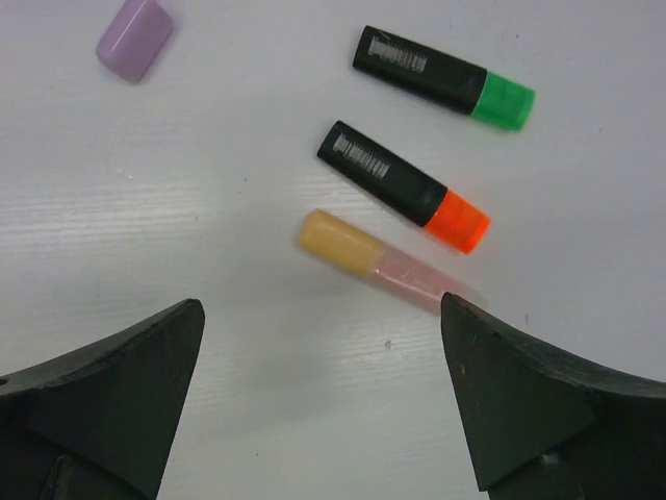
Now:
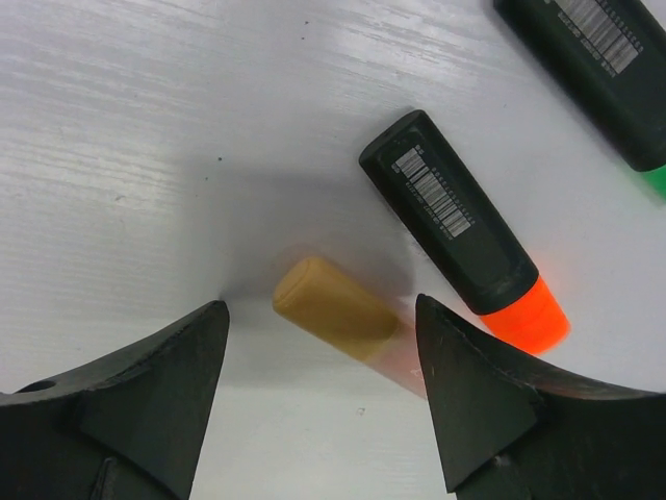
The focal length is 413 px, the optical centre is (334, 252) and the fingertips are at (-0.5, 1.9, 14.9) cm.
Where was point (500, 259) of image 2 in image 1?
[415, 181]
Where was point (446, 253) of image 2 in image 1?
[382, 188]
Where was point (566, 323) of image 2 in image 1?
[485, 217]
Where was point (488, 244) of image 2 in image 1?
[404, 174]
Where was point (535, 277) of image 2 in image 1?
[444, 188]
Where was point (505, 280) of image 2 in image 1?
[425, 194]
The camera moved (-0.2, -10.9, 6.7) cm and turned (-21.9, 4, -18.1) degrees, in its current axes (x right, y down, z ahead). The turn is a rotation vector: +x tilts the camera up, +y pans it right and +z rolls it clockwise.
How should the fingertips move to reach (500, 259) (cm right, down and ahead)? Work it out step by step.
Match in image 1: (415, 181)
Lens distortion: small
Without the rotation = (415, 181) rotated by (21.9, -4, 18.1) degrees = (442, 33)
Shift in y = 33 - 259 = -226 px
Pixels from centre = 33 - 252 = -219 px
Depth = (focal length · move down - pixels from centre · move ahead) / shift = (413 · (-10.9) - (-219) · 6.7) / (-226) = (-4501.7 - (-1467.3)) / (-226) = -3034.4 / (-226) = 13.4 cm
Right of the camera = (x - centre x) · depth / focal length = (500 - 334) · 13.4 / 413 = 5.4 cm
Down from the camera = (y - centre y) · depth / focal length = (259 - 252) · 13.4 / 413 = 0.2 cm
From the fingertips = (right, down, depth) - fingertips = (5.4, 0.2, 13.4) - (-0.5, 1.9, 14.9) = (5.9, -1.7, -1.5) cm
Between the fingers? no
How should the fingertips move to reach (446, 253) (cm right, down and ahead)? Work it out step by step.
Match in image 1: (382, 188)
Lens distortion: small
Without the rotation = (382, 188) rotated by (21.9, -4, 18.1) degrees = (405, 28)
Shift in y = 28 - 253 = -225 px
Pixels from centre = 28 - 252 = -224 px
Depth = (focal length · move down - pixels from centre · move ahead) / shift = (413 · (-10.9) - (-224) · 6.7) / (-225) = (-4501.7 - (-1500.8)) / (-225) = -3000.9 / (-225) = 13.3 cm
Right of the camera = (x - centre x) · depth / focal length = (446 - 334) · 13.3 / 413 = 3.6 cm
Down from the camera = (y - centre y) · depth / focal length = (253 - 252) · 13.3 / 413 = 0.0 cm
From the fingertips = (right, down, depth) - fingertips = (3.6, 0.0, 13.3) - (-0.5, 1.9, 14.9) = (4.1, -1.9, -1.6) cm
Between the fingers? no
